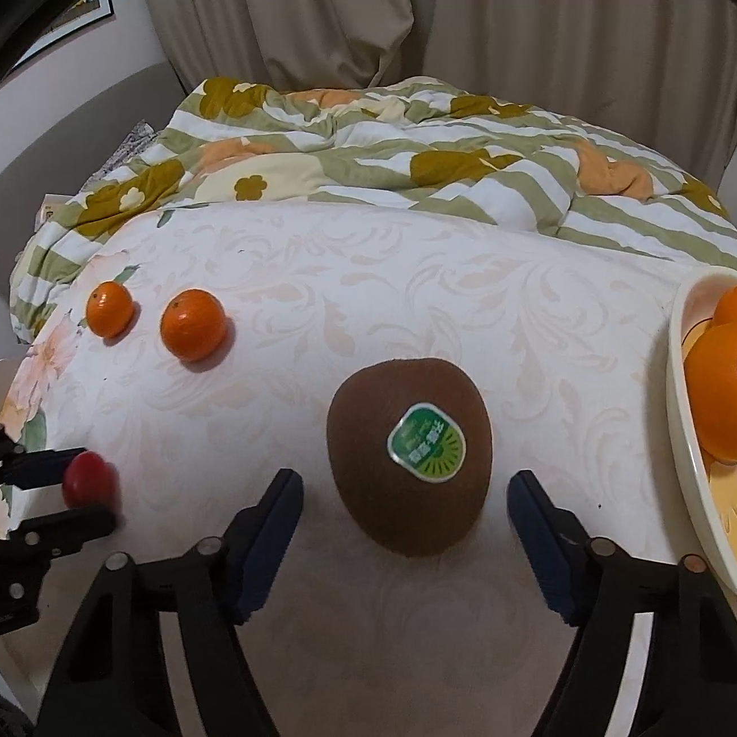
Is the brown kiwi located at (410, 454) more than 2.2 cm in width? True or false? true
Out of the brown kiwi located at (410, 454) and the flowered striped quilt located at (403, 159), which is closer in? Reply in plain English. Depth-wise, of the brown kiwi located at (410, 454) and the flowered striped quilt located at (403, 159), the nearer is the brown kiwi.
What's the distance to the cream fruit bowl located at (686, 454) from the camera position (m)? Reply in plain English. Seen from the camera, the cream fruit bowl located at (686, 454) lies at a depth of 0.093 m.
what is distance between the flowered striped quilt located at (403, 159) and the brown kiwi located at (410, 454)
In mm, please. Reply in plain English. The Euclidean distance from the flowered striped quilt located at (403, 159) to the brown kiwi located at (410, 454) measures 614 mm.
